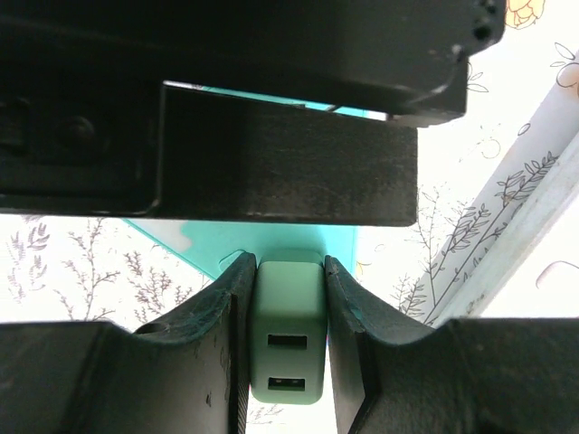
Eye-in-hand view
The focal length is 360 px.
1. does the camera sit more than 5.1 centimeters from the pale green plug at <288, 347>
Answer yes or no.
Yes
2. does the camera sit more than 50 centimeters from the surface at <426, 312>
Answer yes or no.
No
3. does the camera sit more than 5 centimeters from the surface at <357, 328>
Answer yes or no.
Yes
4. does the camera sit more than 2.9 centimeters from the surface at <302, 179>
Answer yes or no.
Yes
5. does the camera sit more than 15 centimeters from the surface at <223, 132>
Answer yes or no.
No
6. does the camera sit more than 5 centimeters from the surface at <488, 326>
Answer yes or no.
No
